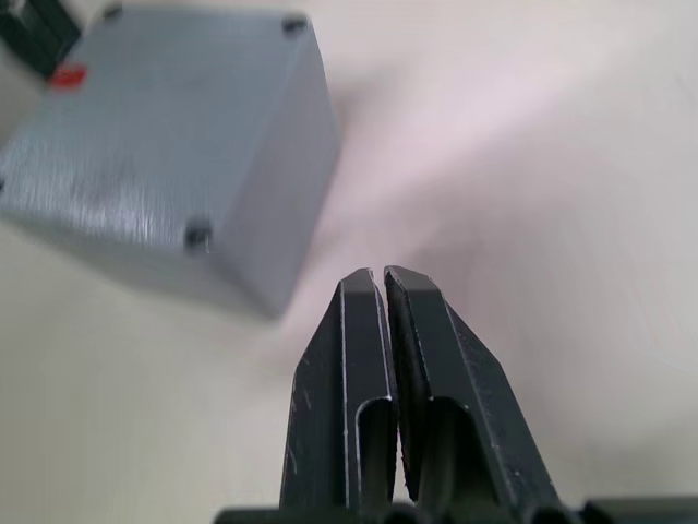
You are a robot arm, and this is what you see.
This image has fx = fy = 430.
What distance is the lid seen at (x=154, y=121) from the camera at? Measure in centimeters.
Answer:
11.3 cm.
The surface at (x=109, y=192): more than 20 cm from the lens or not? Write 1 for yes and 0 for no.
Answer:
0
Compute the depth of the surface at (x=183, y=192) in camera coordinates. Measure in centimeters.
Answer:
10.2 cm.
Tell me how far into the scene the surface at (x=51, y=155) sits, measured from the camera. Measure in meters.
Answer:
0.114 m.
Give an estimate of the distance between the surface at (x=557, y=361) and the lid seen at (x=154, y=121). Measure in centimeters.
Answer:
12.6 cm.
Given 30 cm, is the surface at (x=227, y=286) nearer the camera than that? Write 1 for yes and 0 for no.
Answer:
1
